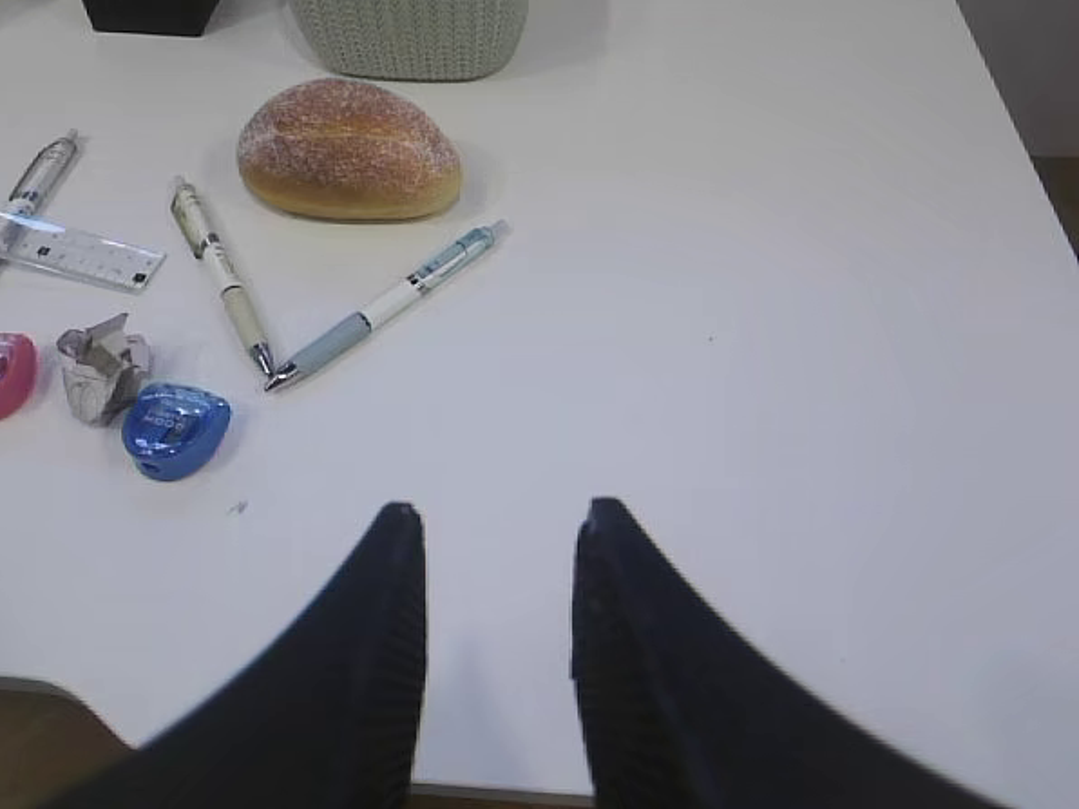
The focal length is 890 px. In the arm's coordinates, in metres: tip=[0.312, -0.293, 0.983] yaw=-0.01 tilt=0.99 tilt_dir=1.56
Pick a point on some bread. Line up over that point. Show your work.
Bread: pixel (341, 149)
Spot straight below the gripper: (487, 754)
Offset right in the image: about -0.068 m
Offset up in the image: about 0.259 m
Image right, in the arm's axes = (cos(yaw), sin(yaw)) = (cos(-0.01), sin(-0.01)) = (1.000, -0.010)
Image up, in the arm's axes = (-sin(yaw), cos(yaw)) = (0.010, 1.000)
Move = offset right * image right + offset up * image up = -0.068 * (1.000, -0.010) + 0.259 * (0.010, 1.000) = (-0.065, 0.260) m
Goal = tip + move = (0.312, -0.293) + (-0.065, 0.260) = (0.247, -0.033) m
Length of the move = sqrt((-0.065)^2 + 0.260^2) = 0.268 m
Lined up already (within 0.02 m)? 0.268 >= 0.02, so no
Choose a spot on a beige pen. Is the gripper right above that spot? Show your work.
Beige pen: pixel (187, 210)
Spot straight below the gripper: (487, 754)
Offset right in the image: about -0.153 m
Offset up in the image: about 0.261 m
Image right, in the arm's axes = (cos(yaw), sin(yaw)) = (cos(-0.01), sin(-0.01)) = (1.000, -0.010)
Image up, in the arm's axes = (-sin(yaw), cos(yaw)) = (0.010, 1.000)
Move = offset right * image right + offset up * image up = -0.153 * (1.000, -0.010) + 0.261 * (0.010, 1.000) = (-0.150, 0.263) m
Goal = tip + move = (0.312, -0.293) + (-0.150, 0.263) = (0.162, -0.030) m
Length of the move = sqrt((-0.150)^2 + 0.263^2) = 0.303 m
Lined up (within 0.02 m)? 0.303 >= 0.02, so no
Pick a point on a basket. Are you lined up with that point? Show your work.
Basket: pixel (433, 11)
Spot straight below the gripper: (487, 754)
Offset right in the image: about -0.027 m
Offset up in the image: about 0.376 m
Image right, in the arm's axes = (cos(yaw), sin(yaw)) = (cos(-0.01), sin(-0.01)) = (1.000, -0.010)
Image up, in the arm's axes = (-sin(yaw), cos(yaw)) = (0.010, 1.000)
Move = offset right * image right + offset up * image up = -0.027 * (1.000, -0.010) + 0.376 * (0.010, 1.000) = (-0.023, 0.376) m
Goal = tip + move = (0.312, -0.293) + (-0.023, 0.376) = (0.289, 0.083) m
Length of the move = sqrt((-0.023)^2 + 0.376^2) = 0.377 m
Lined up (within 0.02 m)? 0.377 >= 0.02, so no
